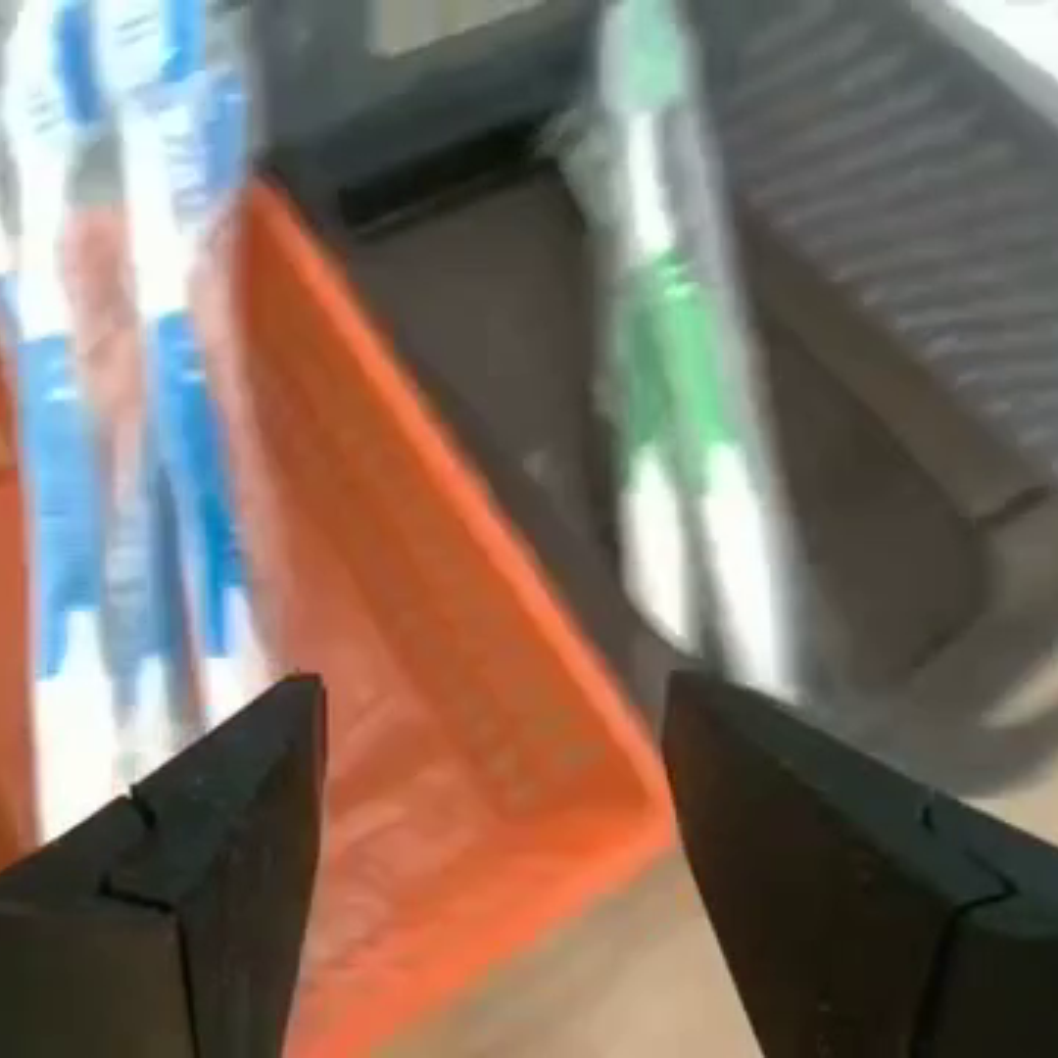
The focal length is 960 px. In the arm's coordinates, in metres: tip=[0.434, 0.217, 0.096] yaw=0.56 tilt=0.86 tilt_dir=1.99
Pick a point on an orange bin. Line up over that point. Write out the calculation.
Orange bin: pixel (495, 774)
Spot straight below the gripper: (374, 856)
Error right in the image ≈ 0.023 m
Error up in the image ≈ 0.015 m
Image right, in the arm's axes = (cos(yaw), sin(yaw)) = (cos(0.56), sin(0.56)) = (0.847, 0.531)
Image up, in the arm's axes = (-sin(yaw), cos(yaw)) = (-0.531, 0.847)
Move = error right * image right + error up * image up = 0.023 * (0.847, 0.531) + 0.015 * (-0.531, 0.847) = (0.012, 0.025) m
Goal = tip + move = (0.434, 0.217) + (0.012, 0.025) = (0.446, 0.242) m
Distance to move = sqrt(0.012^2 + 0.025^2) = 0.028 m
Lined up to begin with (within 0.02 m)? 0.028 >= 0.02, so no
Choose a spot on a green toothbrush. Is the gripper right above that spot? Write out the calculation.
Green toothbrush: pixel (703, 524)
Spot straight below the gripper: (374, 856)
Error right in the image ≈ 0.066 m
Error up in the image ≈ 0.066 m
Image right, in the arm's axes = (cos(yaw), sin(yaw)) = (cos(0.56), sin(0.56)) = (0.847, 0.531)
Image up, in the arm's axes = (-sin(yaw), cos(yaw)) = (-0.531, 0.847)
Move = error right * image right + error up * image up = 0.066 * (0.847, 0.531) + 0.066 * (-0.531, 0.847) = (0.021, 0.091) m
Goal = tip + move = (0.434, 0.217) + (0.021, 0.091) = (0.455, 0.308) m
Distance to move = sqrt(0.021^2 + 0.091^2) = 0.093 m
Lined up (within 0.02 m)? 0.093 >= 0.02, so no
